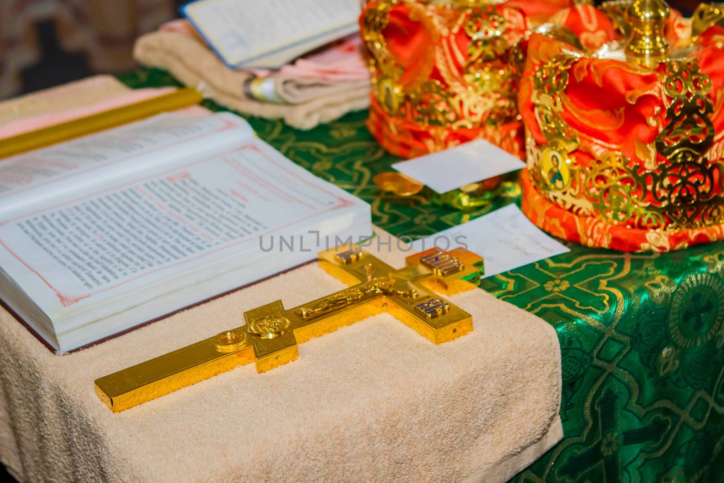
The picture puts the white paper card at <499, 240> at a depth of 1.1 m.
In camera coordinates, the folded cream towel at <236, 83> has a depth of 1.4 m.
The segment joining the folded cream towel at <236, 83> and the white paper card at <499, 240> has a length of 0.4 m.
